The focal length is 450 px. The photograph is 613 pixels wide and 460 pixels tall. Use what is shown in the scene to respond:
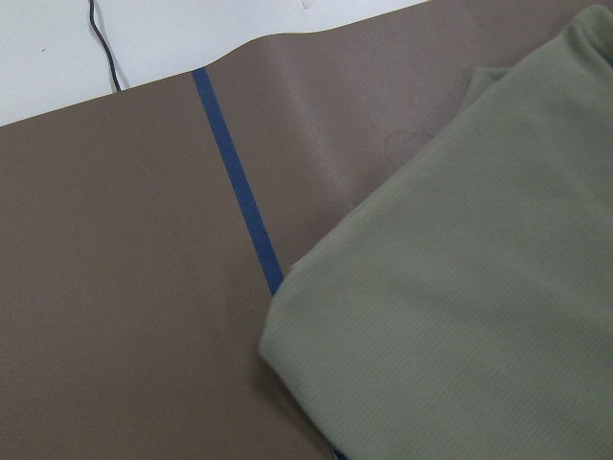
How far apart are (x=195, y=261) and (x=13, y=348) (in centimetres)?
11.0

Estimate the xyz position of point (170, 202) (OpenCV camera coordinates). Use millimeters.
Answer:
(-85, -19, 278)

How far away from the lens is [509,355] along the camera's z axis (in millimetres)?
246

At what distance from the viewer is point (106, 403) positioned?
238 mm

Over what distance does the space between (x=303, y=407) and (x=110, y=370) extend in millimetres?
107

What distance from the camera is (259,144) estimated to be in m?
0.29

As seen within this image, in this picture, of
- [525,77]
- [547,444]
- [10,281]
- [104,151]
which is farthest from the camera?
[525,77]

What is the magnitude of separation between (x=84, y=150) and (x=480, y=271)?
0.853 feet

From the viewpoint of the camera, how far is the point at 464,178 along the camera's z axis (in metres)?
0.28

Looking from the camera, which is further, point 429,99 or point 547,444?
point 429,99

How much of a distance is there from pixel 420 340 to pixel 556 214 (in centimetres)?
11.9

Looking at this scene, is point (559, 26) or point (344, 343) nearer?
point (344, 343)

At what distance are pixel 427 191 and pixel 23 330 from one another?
0.826 ft

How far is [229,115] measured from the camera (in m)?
0.30

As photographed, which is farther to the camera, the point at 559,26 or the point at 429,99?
the point at 559,26

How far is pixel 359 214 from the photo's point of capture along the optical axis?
0.28 metres

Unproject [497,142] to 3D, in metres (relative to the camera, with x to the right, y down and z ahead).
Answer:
(0.126, -0.060, 0.294)

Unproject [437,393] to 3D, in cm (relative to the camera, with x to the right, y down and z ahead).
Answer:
(7.0, 8.6, 23.8)

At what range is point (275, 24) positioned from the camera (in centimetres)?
46.5

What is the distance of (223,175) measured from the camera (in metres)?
0.28

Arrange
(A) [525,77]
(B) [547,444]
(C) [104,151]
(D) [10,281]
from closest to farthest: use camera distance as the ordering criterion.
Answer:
(B) [547,444], (D) [10,281], (C) [104,151], (A) [525,77]

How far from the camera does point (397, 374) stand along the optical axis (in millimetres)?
242

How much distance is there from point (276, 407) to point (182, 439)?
0.05 m
